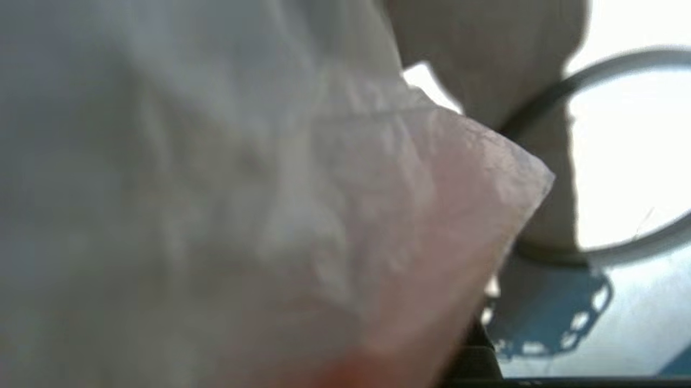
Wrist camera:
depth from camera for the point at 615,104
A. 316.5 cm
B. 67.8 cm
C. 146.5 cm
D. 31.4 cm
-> D
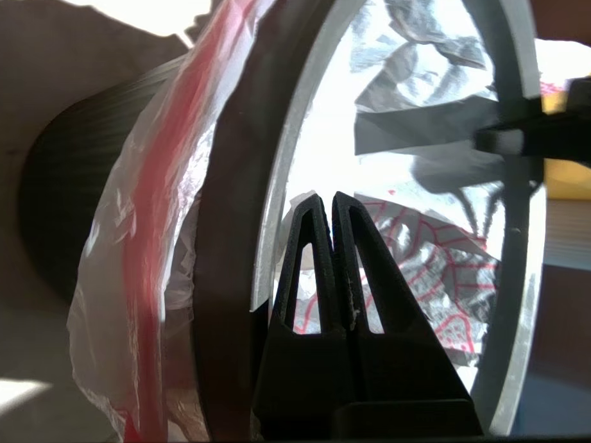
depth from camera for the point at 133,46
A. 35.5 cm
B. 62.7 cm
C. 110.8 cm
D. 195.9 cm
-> A
